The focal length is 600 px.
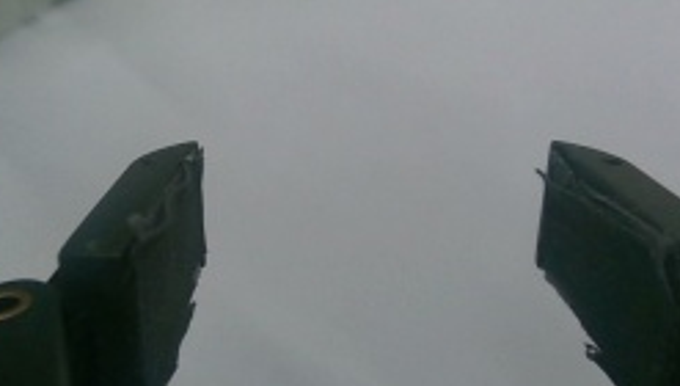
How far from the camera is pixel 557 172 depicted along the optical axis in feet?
0.304

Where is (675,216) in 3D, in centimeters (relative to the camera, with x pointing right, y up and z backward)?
(4.1, -0.3, -7.5)

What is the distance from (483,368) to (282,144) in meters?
0.117

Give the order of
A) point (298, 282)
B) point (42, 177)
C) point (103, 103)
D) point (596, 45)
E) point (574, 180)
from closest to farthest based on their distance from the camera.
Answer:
1. point (574, 180)
2. point (298, 282)
3. point (42, 177)
4. point (103, 103)
5. point (596, 45)

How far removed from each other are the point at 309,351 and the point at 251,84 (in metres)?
0.125

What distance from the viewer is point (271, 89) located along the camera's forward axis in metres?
0.269

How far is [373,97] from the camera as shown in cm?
26.7

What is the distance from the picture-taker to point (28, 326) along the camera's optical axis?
62 millimetres

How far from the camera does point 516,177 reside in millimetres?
243

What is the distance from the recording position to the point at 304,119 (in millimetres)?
259

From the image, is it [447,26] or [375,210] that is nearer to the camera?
[375,210]

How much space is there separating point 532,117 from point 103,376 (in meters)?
0.225

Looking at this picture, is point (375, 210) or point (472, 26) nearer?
point (375, 210)

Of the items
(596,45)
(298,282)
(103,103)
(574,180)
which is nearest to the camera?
(574,180)

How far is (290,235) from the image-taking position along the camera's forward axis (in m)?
0.229

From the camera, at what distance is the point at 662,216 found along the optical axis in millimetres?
75

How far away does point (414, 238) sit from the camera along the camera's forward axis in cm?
22.8

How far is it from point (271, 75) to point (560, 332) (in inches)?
6.31

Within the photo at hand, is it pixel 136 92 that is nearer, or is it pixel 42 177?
pixel 42 177

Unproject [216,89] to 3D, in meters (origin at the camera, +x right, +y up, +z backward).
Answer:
(-0.056, 0.047, -0.269)

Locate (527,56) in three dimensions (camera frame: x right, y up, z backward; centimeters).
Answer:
(8.8, 6.4, -28.0)

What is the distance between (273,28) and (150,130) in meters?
0.081

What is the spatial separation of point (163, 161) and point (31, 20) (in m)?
0.252
